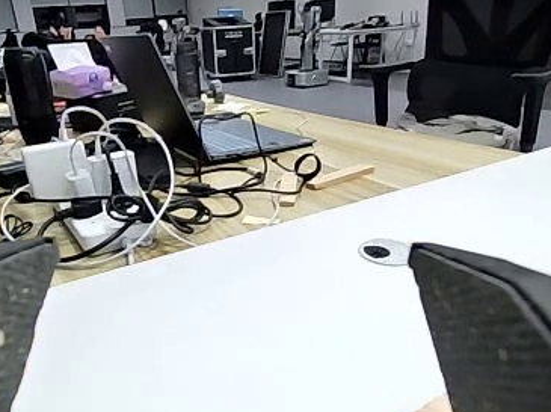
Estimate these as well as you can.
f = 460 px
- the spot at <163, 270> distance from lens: 19.2 inches
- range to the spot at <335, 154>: 37.3 inches
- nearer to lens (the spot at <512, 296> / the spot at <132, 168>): the spot at <512, 296>
